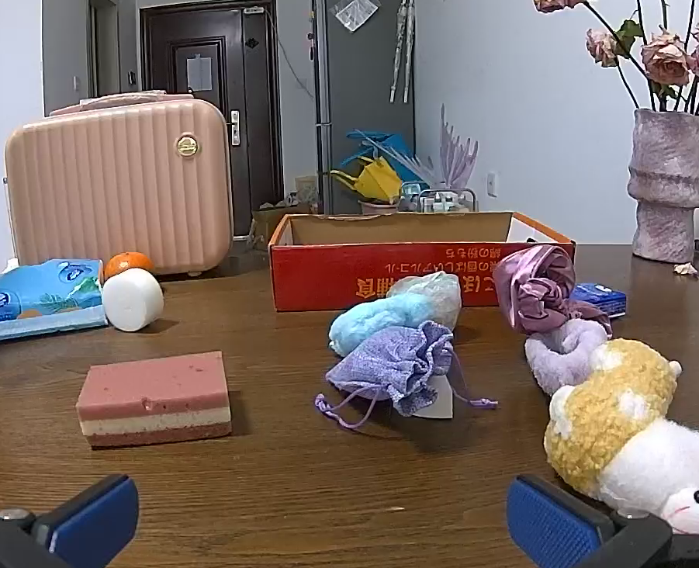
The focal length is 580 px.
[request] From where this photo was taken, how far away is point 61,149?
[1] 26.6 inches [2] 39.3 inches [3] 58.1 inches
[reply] [1]
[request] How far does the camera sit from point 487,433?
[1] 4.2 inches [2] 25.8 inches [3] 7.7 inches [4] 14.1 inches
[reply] [4]
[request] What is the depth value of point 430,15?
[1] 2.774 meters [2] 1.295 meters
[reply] [1]
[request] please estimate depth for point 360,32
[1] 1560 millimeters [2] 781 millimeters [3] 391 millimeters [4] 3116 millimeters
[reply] [4]
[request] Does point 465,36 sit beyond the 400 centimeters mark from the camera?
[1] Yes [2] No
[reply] [2]
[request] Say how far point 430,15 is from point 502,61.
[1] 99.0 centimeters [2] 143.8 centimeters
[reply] [1]
